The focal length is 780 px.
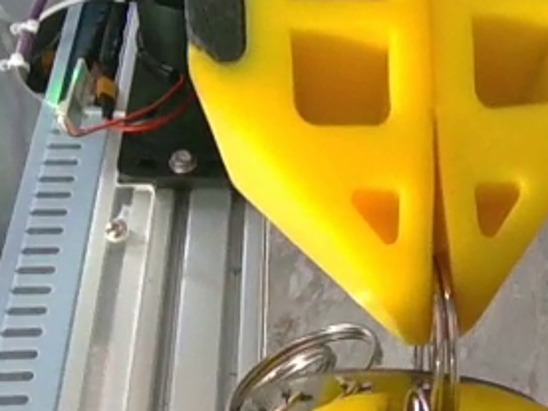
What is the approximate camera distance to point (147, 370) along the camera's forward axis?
15.18 inches

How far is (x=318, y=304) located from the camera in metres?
0.40

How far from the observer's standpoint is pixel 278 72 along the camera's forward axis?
79mm

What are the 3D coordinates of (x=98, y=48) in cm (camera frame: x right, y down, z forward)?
(-10.7, -9.8, 50.0)

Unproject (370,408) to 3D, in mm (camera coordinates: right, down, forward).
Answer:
(11, 22, 87)

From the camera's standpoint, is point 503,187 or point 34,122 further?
point 34,122

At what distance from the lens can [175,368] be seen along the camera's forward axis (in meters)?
0.39

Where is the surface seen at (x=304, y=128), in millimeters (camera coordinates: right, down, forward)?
(3, -8, 79)

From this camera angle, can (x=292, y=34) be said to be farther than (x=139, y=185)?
No

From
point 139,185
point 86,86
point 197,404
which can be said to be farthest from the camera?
point 86,86

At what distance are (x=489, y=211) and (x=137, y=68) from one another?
419 millimetres

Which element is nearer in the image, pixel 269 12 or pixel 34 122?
pixel 269 12

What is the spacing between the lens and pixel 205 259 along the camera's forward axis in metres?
0.42

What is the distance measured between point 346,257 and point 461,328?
0.02m

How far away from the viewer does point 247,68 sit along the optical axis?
0.261ft

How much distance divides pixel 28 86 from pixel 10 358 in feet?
0.55

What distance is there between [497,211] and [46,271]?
1.190 ft

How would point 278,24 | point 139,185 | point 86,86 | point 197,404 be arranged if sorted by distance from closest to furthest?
point 278,24, point 197,404, point 139,185, point 86,86

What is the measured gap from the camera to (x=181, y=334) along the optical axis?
39.5 centimetres

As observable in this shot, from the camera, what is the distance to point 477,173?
7.8 cm

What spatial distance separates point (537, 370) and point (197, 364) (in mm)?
166

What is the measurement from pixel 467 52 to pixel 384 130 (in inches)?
0.47

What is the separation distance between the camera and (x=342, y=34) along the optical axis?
3.11 inches
